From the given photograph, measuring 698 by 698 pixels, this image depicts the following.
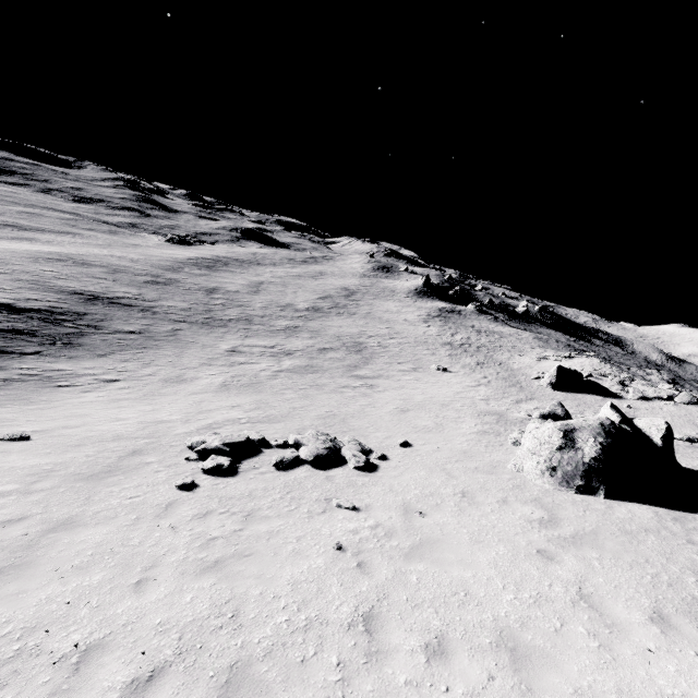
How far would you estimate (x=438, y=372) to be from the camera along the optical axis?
3472cm

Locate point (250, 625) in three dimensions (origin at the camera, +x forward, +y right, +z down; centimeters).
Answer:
(566, -160, 448)

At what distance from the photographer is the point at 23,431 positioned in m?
13.3

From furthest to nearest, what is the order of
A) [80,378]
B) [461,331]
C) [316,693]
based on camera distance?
[461,331]
[80,378]
[316,693]

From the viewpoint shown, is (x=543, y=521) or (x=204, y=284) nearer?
(x=543, y=521)

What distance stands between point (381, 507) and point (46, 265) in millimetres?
49962

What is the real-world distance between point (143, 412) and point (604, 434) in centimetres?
1907

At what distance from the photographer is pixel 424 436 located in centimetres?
1614

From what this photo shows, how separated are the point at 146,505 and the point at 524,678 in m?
8.84

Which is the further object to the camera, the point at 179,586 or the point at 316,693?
the point at 179,586

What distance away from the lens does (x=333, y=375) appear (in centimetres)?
2856

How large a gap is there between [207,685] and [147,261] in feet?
233

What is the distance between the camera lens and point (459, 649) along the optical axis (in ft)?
17.7

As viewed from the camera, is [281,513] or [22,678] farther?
[281,513]

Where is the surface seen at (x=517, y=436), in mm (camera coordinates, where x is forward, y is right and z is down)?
(15445, 7457, 3885)

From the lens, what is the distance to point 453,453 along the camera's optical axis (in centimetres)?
1421

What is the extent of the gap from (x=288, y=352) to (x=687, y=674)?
31.7m

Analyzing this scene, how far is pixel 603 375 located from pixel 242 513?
3776 centimetres

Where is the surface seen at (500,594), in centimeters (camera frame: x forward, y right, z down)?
(658, 285, 464)

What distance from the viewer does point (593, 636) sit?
18.9ft

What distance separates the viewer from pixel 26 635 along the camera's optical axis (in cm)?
536

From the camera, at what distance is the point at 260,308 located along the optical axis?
50094 millimetres

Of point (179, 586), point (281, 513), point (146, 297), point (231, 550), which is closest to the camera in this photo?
point (179, 586)
